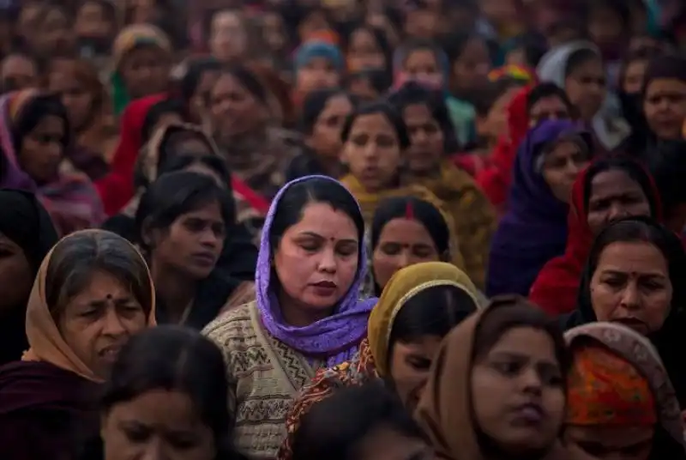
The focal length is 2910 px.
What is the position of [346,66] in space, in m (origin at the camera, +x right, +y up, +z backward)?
(0.03, 1.17, -20.94)

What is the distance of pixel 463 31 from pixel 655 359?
47.0 feet

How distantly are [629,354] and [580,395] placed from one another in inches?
8.5

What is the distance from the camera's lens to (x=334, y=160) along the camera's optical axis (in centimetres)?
1511

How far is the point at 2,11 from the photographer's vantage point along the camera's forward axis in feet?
72.1

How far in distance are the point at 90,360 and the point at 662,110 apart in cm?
727

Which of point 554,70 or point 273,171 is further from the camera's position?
point 554,70

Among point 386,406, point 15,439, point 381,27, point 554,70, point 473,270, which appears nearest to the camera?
point 386,406

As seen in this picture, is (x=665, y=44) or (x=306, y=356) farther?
(x=665, y=44)

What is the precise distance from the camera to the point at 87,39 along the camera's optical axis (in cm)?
2140

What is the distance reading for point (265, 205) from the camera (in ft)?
45.5

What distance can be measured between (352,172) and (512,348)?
20.7 feet

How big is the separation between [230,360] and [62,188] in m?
5.00

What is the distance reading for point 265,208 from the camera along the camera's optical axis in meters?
13.7

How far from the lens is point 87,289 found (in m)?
8.30

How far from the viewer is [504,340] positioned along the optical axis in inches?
277

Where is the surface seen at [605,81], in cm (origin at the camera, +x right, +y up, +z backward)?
(159, 89, -1761)

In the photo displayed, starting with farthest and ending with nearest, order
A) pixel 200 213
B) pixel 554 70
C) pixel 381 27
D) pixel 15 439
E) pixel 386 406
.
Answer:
1. pixel 381 27
2. pixel 554 70
3. pixel 200 213
4. pixel 15 439
5. pixel 386 406

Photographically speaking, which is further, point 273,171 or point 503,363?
point 273,171

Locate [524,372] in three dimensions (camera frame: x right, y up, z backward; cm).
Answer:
(44, -34, -700)

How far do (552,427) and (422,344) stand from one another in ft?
3.38

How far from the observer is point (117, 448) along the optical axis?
682cm

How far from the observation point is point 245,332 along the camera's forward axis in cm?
877
